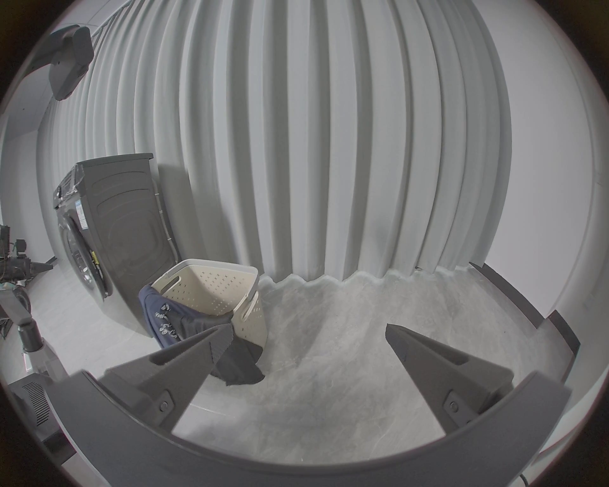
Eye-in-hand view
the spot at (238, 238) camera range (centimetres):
88.6
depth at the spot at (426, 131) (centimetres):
63.0
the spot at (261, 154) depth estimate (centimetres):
69.8
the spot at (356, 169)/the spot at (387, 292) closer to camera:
spot at (356, 169)
